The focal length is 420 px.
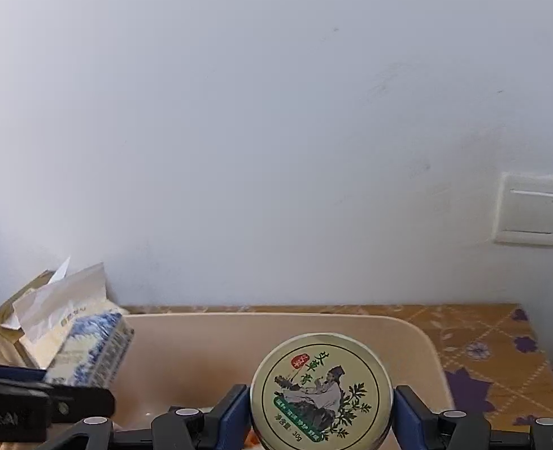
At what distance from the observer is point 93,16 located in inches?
15.53

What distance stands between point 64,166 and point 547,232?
0.583 meters

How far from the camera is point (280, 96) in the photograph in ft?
1.360

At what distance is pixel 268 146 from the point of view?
43.8 centimetres

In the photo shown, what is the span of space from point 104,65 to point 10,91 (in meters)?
0.147

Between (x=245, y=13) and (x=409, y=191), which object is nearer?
(x=245, y=13)

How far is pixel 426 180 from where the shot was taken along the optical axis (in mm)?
429

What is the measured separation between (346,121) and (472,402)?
303 millimetres

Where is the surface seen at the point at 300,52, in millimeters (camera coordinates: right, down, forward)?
(19, -171, 393)

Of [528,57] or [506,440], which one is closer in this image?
[506,440]

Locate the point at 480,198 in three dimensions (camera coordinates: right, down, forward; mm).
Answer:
(222, -35, 426)

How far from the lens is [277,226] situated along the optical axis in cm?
47.5

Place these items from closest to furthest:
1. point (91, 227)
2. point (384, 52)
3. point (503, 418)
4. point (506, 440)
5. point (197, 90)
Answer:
point (506, 440) < point (503, 418) < point (384, 52) < point (197, 90) < point (91, 227)

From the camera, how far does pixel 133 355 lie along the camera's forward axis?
13.54 inches

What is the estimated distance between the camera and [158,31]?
0.398 m

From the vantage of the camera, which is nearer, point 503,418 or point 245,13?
point 503,418

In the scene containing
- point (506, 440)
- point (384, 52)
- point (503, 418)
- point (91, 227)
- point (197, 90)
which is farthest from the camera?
point (91, 227)

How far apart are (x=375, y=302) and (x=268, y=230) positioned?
6.18 inches

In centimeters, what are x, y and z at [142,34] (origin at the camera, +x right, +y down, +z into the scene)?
(-14.4, -20.4, 40.1)

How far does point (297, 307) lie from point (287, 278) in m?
0.041

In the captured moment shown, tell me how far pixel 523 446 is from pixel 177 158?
43.6 cm

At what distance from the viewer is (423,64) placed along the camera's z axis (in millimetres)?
379

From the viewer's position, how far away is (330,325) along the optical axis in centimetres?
31.0
